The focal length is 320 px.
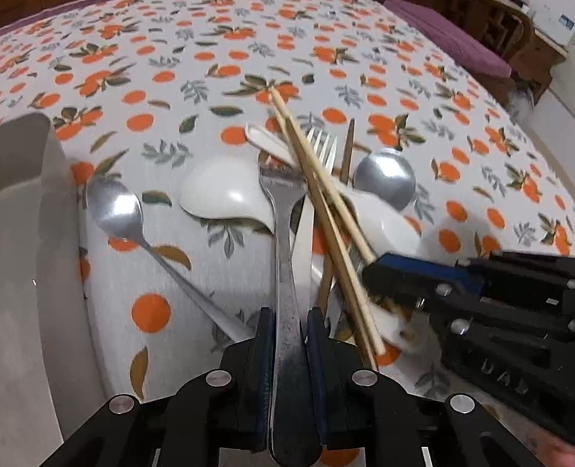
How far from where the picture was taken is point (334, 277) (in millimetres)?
170

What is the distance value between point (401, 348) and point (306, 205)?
99 mm

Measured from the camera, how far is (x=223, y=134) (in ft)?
0.720

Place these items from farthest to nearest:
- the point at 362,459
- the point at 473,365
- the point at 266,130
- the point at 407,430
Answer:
the point at 266,130 → the point at 362,459 → the point at 473,365 → the point at 407,430

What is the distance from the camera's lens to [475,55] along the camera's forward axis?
755mm

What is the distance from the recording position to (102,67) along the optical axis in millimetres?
254

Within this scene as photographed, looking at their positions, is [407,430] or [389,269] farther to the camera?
[389,269]

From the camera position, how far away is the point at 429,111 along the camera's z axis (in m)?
0.293

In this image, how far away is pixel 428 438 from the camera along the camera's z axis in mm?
62

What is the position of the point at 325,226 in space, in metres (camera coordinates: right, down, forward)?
(0.022, -0.004, 0.179)

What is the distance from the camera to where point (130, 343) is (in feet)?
0.443

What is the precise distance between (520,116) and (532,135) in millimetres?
140

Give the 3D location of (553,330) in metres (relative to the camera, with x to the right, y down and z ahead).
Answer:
(0.098, 0.035, 0.082)

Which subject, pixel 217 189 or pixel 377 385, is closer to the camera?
pixel 377 385

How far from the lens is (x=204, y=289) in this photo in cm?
15.7

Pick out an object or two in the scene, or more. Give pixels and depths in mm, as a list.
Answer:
- steel fork (284, 249): 155 mm
- small steel teaspoon (117, 207): 164 mm
- white ceramic soup spoon (223, 195): 178 mm
- table (199, 37): 306 mm

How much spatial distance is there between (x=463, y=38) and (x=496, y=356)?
1.178m

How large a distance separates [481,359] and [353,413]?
0.053 m
